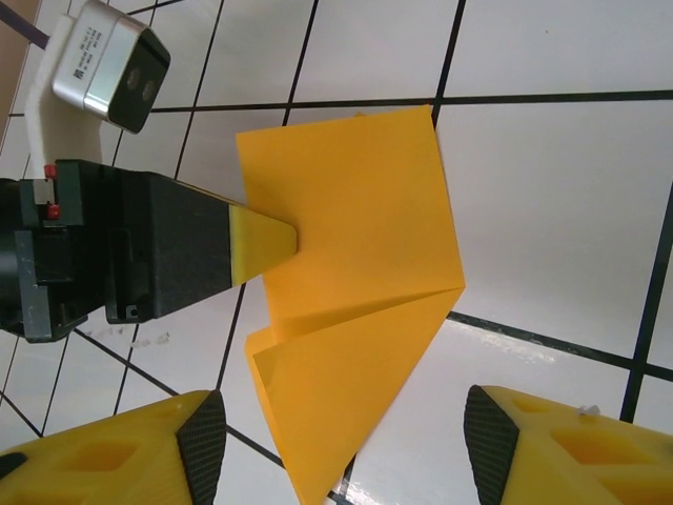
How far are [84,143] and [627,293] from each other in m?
0.231

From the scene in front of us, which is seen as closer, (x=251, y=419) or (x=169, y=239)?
(x=169, y=239)

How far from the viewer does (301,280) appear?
8.22 inches

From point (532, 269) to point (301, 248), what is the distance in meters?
0.107

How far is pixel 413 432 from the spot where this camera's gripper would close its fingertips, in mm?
107

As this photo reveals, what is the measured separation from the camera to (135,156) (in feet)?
1.160

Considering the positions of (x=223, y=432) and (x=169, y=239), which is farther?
(x=169, y=239)

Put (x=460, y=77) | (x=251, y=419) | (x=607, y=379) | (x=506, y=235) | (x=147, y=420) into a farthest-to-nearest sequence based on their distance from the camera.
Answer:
(x=251, y=419) → (x=460, y=77) → (x=506, y=235) → (x=607, y=379) → (x=147, y=420)

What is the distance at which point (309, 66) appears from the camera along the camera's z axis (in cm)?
25.6

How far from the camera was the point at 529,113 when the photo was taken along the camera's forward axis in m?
0.179

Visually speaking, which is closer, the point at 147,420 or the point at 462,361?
the point at 147,420

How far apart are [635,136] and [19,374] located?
1.722ft

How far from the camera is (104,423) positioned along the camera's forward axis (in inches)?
2.87

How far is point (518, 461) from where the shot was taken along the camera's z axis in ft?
0.219

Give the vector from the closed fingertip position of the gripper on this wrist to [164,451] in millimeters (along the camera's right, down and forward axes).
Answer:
(-29, -4, -28)

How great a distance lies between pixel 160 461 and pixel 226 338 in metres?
0.201

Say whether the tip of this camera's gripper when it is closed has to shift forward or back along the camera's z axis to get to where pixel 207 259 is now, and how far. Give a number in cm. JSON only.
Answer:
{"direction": "forward", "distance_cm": 7.9}

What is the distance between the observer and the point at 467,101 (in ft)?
0.643

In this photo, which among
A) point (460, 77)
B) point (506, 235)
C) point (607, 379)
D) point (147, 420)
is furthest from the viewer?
point (460, 77)

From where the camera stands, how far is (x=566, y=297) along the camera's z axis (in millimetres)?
161

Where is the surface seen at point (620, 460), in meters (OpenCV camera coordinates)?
(0.044, 0.031, 0.063)

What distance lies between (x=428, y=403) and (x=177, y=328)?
0.601 feet

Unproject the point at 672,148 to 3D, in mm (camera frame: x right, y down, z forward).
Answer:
(122, -39, 149)

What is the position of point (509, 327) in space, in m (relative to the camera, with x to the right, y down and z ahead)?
(0.071, 0.029, 0.170)

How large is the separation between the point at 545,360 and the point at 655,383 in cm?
3.5

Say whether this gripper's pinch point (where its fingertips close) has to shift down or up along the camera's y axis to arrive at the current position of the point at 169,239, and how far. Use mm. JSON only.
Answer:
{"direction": "up", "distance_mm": 41}

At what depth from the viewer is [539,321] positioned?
164mm
